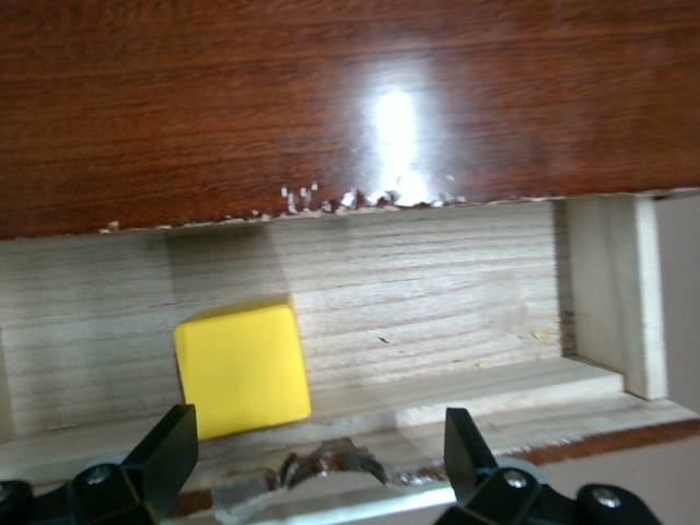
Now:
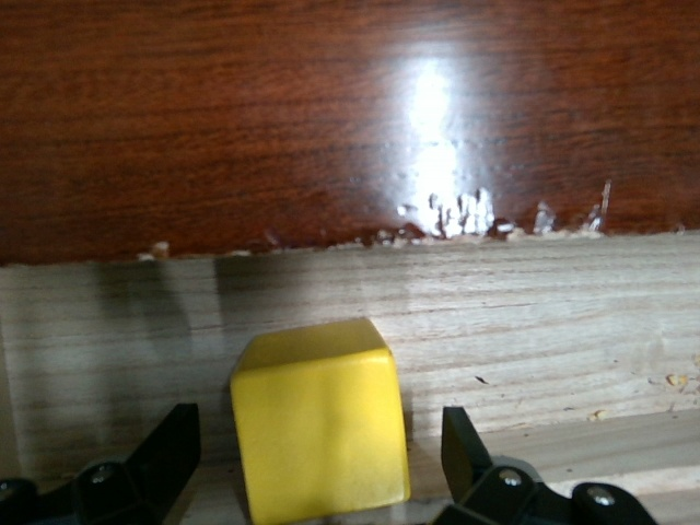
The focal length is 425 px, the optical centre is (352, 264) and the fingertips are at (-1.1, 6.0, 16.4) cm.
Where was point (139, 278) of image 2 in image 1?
[108, 268]
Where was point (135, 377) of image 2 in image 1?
[106, 347]
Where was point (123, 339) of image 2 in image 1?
[95, 317]
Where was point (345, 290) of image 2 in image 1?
[271, 272]
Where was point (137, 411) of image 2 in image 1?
[108, 374]
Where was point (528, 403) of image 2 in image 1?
[422, 357]
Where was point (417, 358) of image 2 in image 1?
[331, 324]
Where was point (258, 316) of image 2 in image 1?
[203, 295]
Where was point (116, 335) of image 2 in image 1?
[90, 314]
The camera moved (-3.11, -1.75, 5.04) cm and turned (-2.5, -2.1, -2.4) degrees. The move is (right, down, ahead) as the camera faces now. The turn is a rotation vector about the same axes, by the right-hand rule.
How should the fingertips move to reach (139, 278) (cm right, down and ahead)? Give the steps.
In image 1: (108, 268)
Lens distortion: small
Corrected for the turn = (108, 268) rotated by (2.5, 2.1, 2.4) degrees = (128, 240)
Shift in y = 240 - 278 = -38 px
Pixels from centre = 240 - 264 = -24 px
Depth = (focal length × move down - pixels from centre × move ahead) / shift = (425 × (-1.75) - (-24) × 5.04) / (-38) = (-743.75 - (-120.96)) / (-38) = -622.79 / (-38) = 16.4 cm
Right of the camera = (x - centre x) × depth / focal length = (139 - 352) × 16.4 / 425 = -8.2 cm
Down from the camera = (y - centre y) × depth / focal length = (278 - 264) × 16.4 / 425 = 0.5 cm
Offset = (right, down, depth) - fingertips = (-8.2, 0.5, 16.4) - (-1.1, 6.0, 16.4) = (-7.1, -5.5, 0.0) cm
Would the fingertips close on that exact spot? no
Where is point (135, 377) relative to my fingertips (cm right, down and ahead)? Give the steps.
In image 1: (106, 347)
Lens distortion: small
Corrected for the turn = (106, 347) rotated by (2.5, 2.1, 2.4) degrees = (125, 317)
Shift in y = 317 - 377 = -60 px
Pixels from centre = 317 - 264 = 53 px
Depth = (focal length × move down - pixels from centre × move ahead) / shift = (425 × (-1.75) - 53 × 5.04) / (-60) = (-743.75 - 267.12) / (-60) = -1010.87 / (-60) = 16.8 cm
Right of the camera = (x - centre x) × depth / focal length = (135 - 352) × 16.8 / 425 = -8.6 cm
Down from the camera = (y - centre y) × depth / focal length = (377 - 264) × 16.8 / 425 = 4.5 cm
Offset = (right, down, depth) - fingertips = (-8.6, 4.5, 16.8) - (-1.1, 6.0, 16.4) = (-7.5, -1.5, 0.4) cm
Would the fingertips close on that exact spot? no
